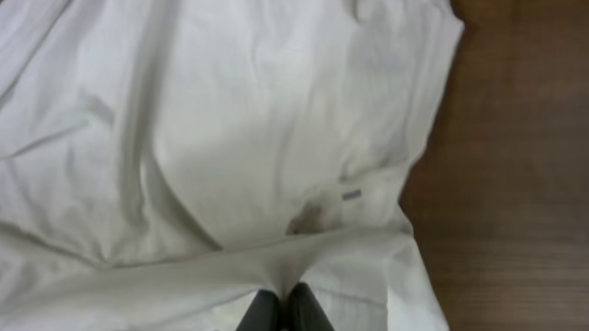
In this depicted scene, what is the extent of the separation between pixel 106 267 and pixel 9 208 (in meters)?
0.111

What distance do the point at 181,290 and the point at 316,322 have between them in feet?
0.846

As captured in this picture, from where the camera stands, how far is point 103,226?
300mm

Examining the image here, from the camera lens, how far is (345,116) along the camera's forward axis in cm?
24.1

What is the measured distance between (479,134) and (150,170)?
24.5cm

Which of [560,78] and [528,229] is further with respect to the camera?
[528,229]

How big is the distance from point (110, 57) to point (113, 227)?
143 millimetres

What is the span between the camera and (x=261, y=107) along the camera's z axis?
0.251 m

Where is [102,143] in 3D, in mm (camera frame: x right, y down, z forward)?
(-159, -18, 283)

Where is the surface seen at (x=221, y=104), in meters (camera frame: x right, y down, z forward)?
(-0.054, -0.045, 0.257)

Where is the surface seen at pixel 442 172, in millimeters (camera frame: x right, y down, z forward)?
(101, 5, 237)

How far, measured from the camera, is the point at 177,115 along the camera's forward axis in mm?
265

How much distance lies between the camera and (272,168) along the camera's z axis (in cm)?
25.9

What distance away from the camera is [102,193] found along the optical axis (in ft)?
0.963

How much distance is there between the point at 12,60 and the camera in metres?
0.285

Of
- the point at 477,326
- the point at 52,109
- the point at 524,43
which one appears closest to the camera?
the point at 524,43

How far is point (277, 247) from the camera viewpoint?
0.267 metres

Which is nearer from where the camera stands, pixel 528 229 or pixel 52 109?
pixel 528 229

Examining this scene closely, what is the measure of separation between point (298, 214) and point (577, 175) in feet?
0.605

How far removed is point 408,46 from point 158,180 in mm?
212

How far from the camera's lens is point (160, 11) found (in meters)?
0.252

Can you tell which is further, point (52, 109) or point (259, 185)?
point (52, 109)

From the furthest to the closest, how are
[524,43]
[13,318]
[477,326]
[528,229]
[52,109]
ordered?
[13,318] → [52,109] → [477,326] → [528,229] → [524,43]
